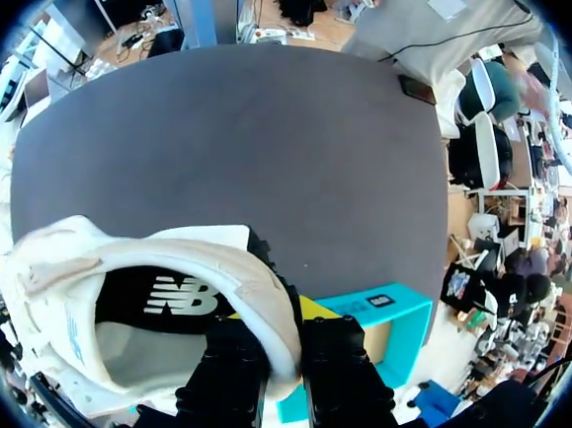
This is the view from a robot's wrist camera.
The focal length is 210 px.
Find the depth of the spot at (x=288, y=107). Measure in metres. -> 0.422 m.
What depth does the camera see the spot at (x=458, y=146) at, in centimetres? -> 88.7 cm.
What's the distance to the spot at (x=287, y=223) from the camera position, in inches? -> 17.0 in.
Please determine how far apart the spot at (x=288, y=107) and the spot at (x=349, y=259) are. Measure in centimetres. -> 37.2 cm.
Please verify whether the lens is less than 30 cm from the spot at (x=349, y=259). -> No.
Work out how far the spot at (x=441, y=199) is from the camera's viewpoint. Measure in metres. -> 0.517 m.
